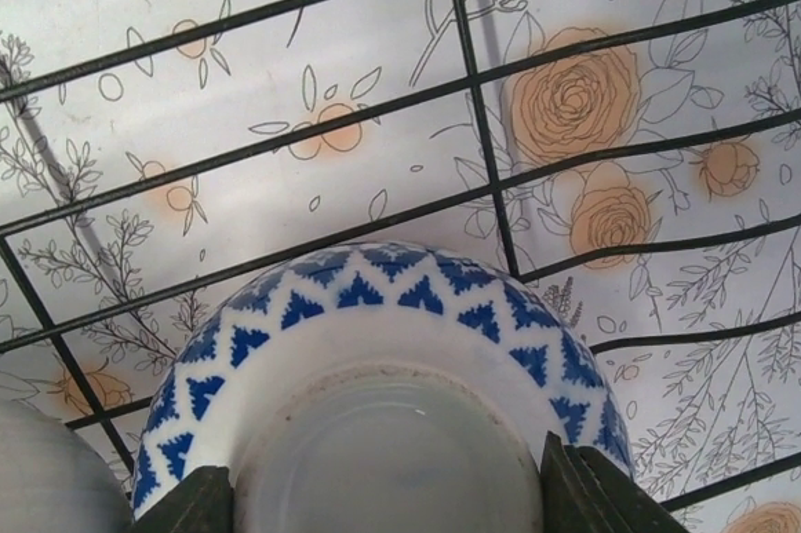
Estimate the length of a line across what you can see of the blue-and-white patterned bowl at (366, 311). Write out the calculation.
Physical size ≈ 8.6 cm
Edges: (153, 402), (583, 345)
Size in pixels = √((583 - 153)² + (402 - 345)²) = 434 px
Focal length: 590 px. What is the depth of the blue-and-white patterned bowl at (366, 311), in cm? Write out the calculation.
Distance = focal length × physical size / size in pixels = 590 × 8.6 / 434 = 11.7 cm
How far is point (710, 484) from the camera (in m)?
0.23
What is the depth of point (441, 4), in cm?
14.8
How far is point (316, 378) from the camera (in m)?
0.10
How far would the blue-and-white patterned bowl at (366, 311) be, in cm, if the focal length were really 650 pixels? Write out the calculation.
Distance = focal length × physical size / size in pixels = 650 × 8.6 / 434 = 12.9 cm
